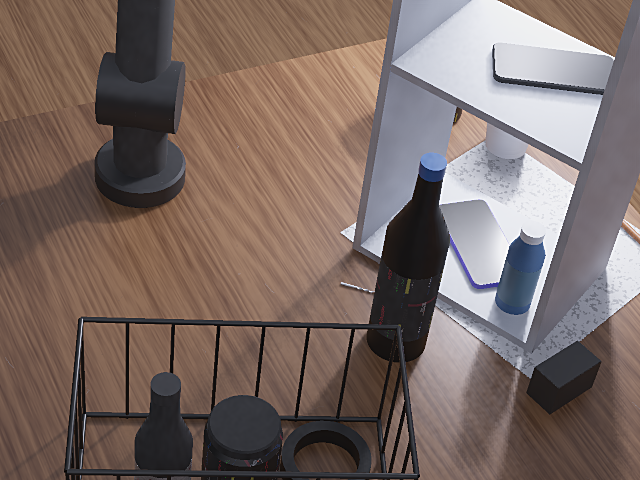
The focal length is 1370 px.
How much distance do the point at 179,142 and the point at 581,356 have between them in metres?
0.656

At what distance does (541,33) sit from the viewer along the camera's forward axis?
5.536ft

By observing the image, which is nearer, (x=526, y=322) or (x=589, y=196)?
(x=589, y=196)

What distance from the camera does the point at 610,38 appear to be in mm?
3713

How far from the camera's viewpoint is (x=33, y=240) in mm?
1790

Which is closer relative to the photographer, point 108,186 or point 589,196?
point 589,196

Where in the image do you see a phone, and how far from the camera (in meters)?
[476,241], 1.842 meters

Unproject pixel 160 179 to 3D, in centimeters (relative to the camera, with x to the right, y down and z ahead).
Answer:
(-21.5, -8.2, 184.6)

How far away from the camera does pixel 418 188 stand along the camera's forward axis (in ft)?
5.045

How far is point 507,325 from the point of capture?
1.749 metres

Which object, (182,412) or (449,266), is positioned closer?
(182,412)

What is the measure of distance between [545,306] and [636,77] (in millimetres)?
327

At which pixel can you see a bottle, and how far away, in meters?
[163, 431], 1.376 meters

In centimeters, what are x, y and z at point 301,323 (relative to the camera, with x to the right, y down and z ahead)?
(-2.0, 9.2, 150.2)

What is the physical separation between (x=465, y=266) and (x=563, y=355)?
202mm

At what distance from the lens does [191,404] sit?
5.331 ft

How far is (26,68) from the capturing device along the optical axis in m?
3.371

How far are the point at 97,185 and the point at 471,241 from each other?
513 millimetres

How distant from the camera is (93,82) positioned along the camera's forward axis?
3.359 metres
